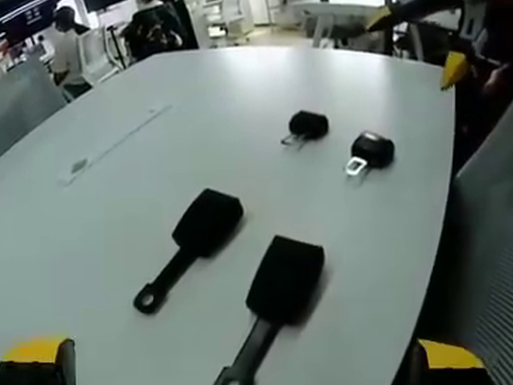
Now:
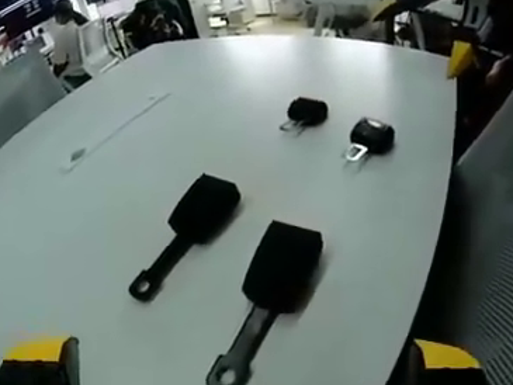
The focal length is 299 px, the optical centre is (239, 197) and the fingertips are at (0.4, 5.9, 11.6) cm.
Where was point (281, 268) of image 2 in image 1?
[283, 282]
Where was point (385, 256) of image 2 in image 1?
[386, 269]
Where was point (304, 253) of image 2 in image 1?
[306, 267]
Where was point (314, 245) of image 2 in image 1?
[316, 259]
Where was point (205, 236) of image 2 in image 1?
[209, 250]
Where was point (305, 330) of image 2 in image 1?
[308, 344]
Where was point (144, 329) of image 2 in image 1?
[147, 341]
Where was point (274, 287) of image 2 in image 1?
[277, 300]
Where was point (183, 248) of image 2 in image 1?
[187, 261]
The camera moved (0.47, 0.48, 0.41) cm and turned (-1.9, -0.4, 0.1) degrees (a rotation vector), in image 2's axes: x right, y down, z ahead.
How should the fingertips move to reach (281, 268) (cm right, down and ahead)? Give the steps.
In image 1: (283, 282)
Lens distortion: small
Without the rotation = (283, 282) rotated by (1.9, 0.4, -0.1) degrees = (285, 271)
Disparity in x = 285 - 281 = 4 px, too small to triangulate
Depth by eye ~ 23.3 cm
Right of the camera ~ 3.3 cm
Down from the camera ~ 5.7 cm
Offset = (right, down, depth) - fingertips = (3.3, 5.7, 23.3) - (0.4, 5.9, 11.6) = (2.9, -0.2, 11.7) cm
Between the fingers? no
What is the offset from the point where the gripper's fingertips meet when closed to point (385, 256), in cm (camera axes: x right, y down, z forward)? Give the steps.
In image 1: (386, 269)
Lens distortion: too large to triangulate
Depth by eye ~ 24.6 cm
Right of the camera ~ 13.4 cm
Down from the camera ~ 5.4 cm
Offset = (right, down, depth) - fingertips = (13.4, 5.4, 24.6) - (0.4, 5.9, 11.6) = (13.0, -0.5, 13.0) cm
Between the fingers? no
